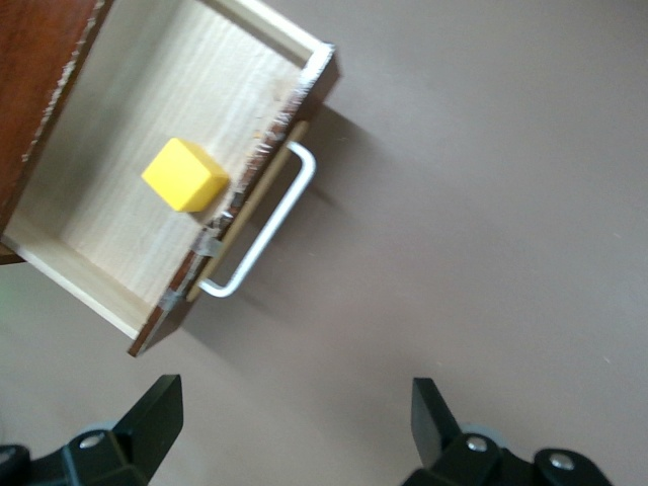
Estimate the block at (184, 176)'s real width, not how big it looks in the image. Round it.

I'd say 6 cm.

